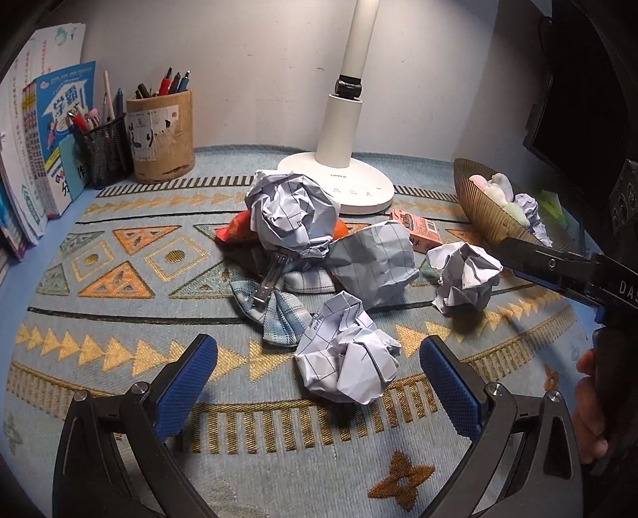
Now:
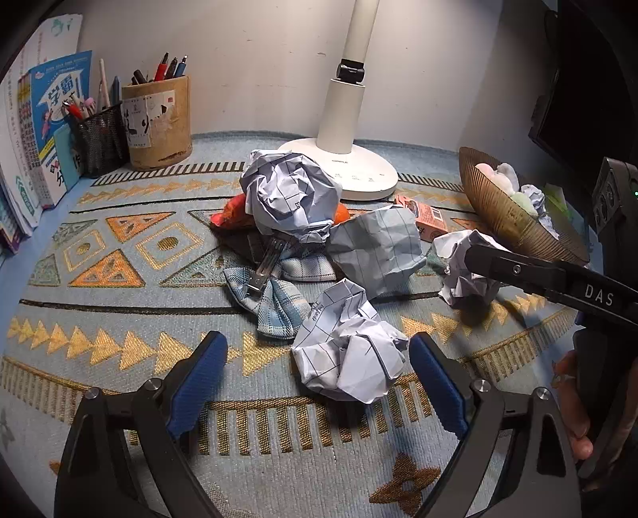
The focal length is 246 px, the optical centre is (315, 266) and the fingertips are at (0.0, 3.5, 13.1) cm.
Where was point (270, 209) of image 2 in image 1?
[273, 227]
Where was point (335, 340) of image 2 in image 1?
[334, 347]
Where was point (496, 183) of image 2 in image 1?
[488, 194]
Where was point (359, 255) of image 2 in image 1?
[356, 268]
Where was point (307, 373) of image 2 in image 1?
[309, 377]
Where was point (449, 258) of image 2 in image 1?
[442, 269]
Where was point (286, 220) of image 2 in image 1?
[288, 237]
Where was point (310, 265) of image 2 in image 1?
[311, 278]
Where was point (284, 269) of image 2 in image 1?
[286, 282]
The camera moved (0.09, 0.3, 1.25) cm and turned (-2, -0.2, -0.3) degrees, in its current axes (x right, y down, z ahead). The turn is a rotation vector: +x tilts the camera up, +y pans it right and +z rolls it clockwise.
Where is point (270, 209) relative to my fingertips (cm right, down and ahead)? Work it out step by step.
In image 1: (273, 227)
Lens distortion: small
Without the rotation = (273, 227) rotated by (2, 0.2, 0.3) degrees = (274, 218)
Disparity in y = 218 - 209 = 9 px, too small to triangulate
Estimated depth ≈ 13.6 cm
Right of the camera = (x - centre x) · depth / focal length = (270 - 315) · 13.6 / 246 = -2.5 cm
Down from the camera = (y - centre y) · depth / focal length = (209 - 266) · 13.6 / 246 = -3.2 cm
From the fingertips = (right, down, depth) - fingertips = (-2.5, -3.2, 13.6) - (0.0, 3.5, 13.1) = (-2.5, -6.7, 0.5) cm
Is that point where the fingertips would close? no
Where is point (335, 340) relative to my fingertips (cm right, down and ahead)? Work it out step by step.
In image 1: (334, 347)
Lens distortion: small
Without the rotation = (334, 347) rotated by (2, 0.2, 0.3) degrees = (334, 338)
Disparity in y = 338 - 340 = -2 px, too small to triangulate
Estimated depth ≈ 11.3 cm
Right of the camera = (x - centre x) · depth / focal length = (335 - 315) · 11.3 / 246 = 0.9 cm
Down from the camera = (y - centre y) · depth / focal length = (340 - 266) · 11.3 / 246 = 3.4 cm
From the fingertips = (right, down, depth) - fingertips = (0.9, 3.4, 11.3) - (0.0, 3.5, 13.1) = (0.9, -0.1, -1.8) cm
Is that point where the fingertips would close? yes
